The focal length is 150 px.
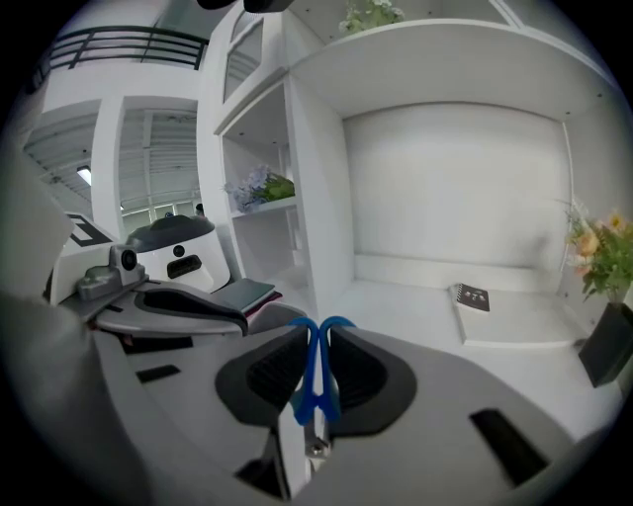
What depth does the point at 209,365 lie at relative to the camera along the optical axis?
0.141 feet

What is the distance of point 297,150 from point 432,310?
1.406ft

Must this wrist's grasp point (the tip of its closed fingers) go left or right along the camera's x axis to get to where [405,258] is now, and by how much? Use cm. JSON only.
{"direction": "right", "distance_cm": 25.4}

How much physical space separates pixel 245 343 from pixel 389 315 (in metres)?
0.316

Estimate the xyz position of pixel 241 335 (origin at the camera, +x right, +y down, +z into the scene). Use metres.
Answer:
(-0.057, 0.061, 0.095)

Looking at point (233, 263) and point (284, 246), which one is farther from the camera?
point (233, 263)

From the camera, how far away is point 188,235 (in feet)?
1.886

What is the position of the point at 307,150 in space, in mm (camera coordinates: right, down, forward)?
(-21, -186, 237)

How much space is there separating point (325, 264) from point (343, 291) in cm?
13.5

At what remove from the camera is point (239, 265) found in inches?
17.29

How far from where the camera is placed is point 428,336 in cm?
22.3

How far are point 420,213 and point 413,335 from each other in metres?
0.299

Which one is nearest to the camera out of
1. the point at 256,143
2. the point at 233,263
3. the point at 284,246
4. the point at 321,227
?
the point at 321,227

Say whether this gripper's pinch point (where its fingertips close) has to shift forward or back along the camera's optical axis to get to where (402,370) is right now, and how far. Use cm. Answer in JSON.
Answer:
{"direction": "back", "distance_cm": 6.0}

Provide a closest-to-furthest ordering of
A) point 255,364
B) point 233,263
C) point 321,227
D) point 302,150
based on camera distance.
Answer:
point 255,364 < point 302,150 < point 321,227 < point 233,263

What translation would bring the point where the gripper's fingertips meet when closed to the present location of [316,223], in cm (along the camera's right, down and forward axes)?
(0.3, -11.0, 17.4)

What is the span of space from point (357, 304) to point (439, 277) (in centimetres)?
24.4

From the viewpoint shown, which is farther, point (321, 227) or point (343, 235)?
point (343, 235)

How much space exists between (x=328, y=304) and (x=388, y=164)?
15.78 inches

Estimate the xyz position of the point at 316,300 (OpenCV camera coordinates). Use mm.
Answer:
(-4, 97, 299)

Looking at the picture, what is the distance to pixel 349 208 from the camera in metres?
0.414

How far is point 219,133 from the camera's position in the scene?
0.316m

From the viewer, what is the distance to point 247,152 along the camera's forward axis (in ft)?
1.298

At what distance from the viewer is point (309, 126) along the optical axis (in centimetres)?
23.4

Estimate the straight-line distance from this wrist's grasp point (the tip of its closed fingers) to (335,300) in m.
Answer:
0.282

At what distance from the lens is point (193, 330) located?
0.071 meters

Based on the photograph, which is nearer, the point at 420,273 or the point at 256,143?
the point at 420,273
